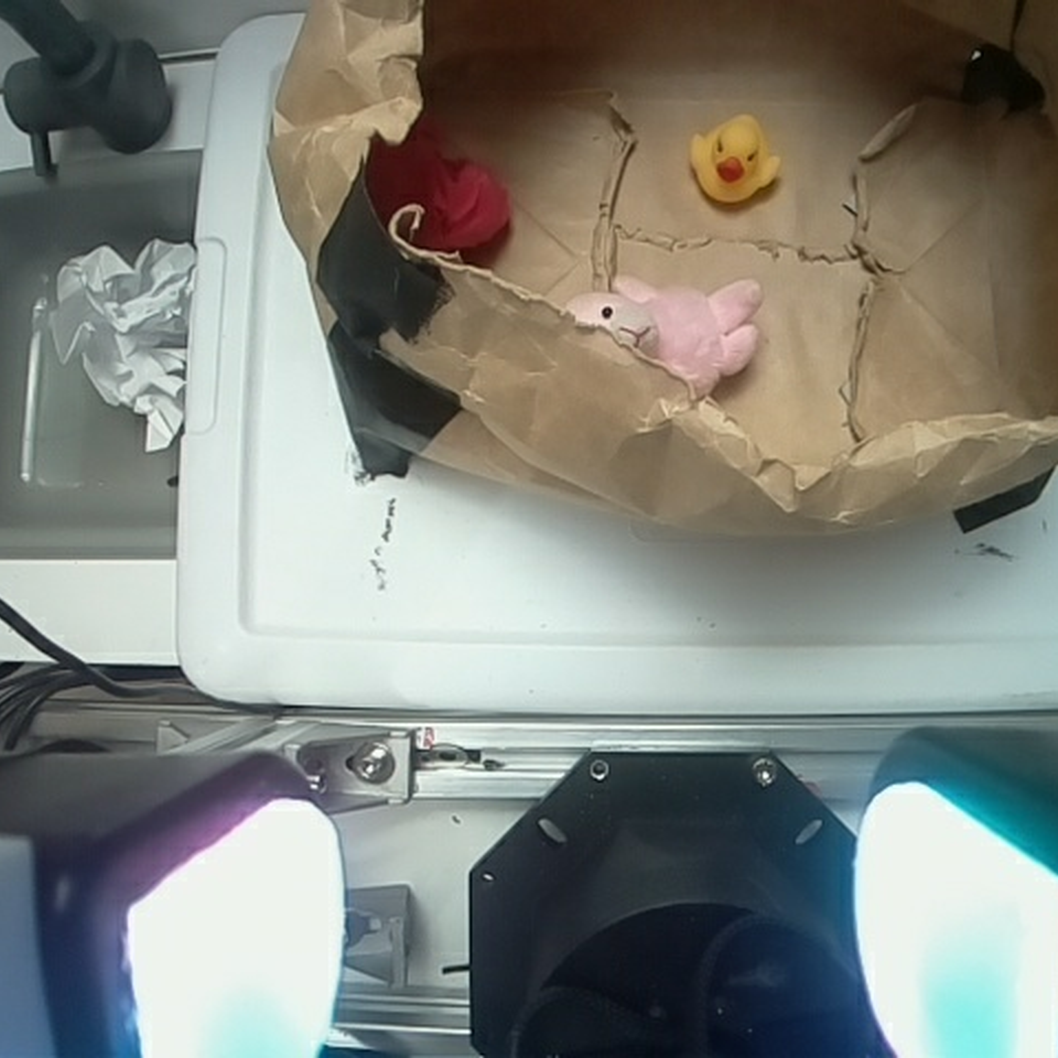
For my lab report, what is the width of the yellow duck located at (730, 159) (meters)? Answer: About 0.029 meters.
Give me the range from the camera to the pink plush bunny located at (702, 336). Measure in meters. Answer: Around 0.256 meters.
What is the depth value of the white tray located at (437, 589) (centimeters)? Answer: The camera is 28.5 centimeters from the white tray located at (437, 589).
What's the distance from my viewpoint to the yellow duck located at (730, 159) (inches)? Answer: The depth is 10.6 inches.
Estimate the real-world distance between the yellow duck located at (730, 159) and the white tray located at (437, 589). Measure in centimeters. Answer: 19.9 centimeters or so.
